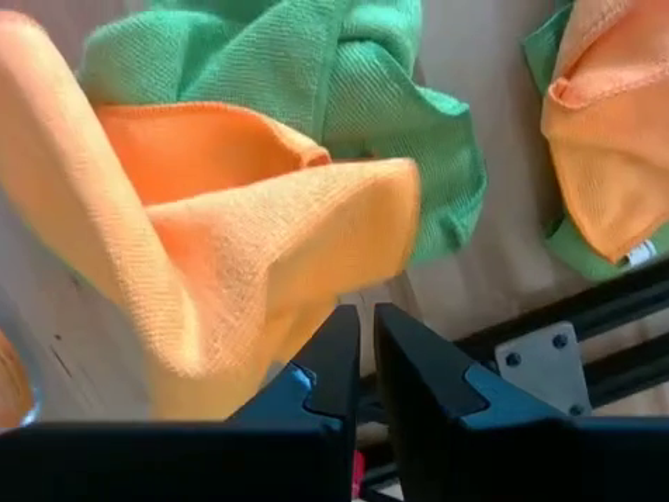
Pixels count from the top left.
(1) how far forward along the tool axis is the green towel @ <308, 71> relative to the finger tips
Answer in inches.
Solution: About 4.7 inches along the axis.
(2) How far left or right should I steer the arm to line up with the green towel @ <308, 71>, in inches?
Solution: Should be 0.8 inches left.
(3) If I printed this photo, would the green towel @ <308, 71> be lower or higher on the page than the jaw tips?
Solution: In the photo, the green towel @ <308, 71> appears higher than the jaw tips.
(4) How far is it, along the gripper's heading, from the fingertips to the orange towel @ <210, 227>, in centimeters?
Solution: The orange towel @ <210, 227>: 6.8 centimeters.
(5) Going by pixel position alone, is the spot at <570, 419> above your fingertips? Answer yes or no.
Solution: No.
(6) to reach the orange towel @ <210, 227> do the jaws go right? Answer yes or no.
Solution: no
